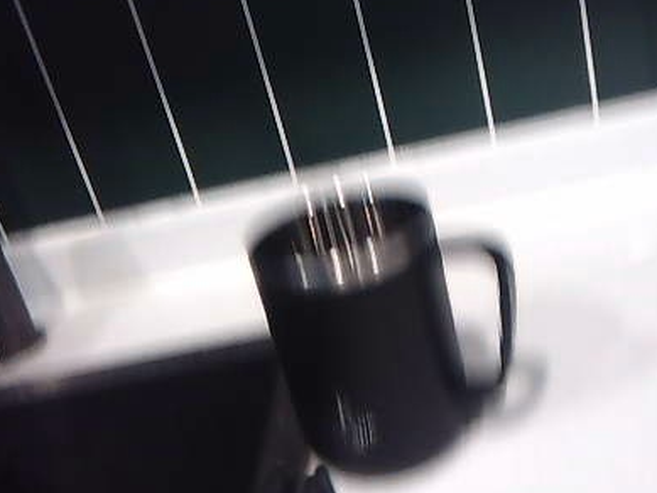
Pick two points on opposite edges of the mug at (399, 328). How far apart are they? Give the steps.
True size ≈ 12.5 cm
Edges: (361, 194), (435, 453)
Apparent size = √((435 - 361)² + (453 - 194)²) = 269 px
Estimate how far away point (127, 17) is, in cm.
54.6
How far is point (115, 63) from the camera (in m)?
0.56
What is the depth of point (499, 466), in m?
0.34
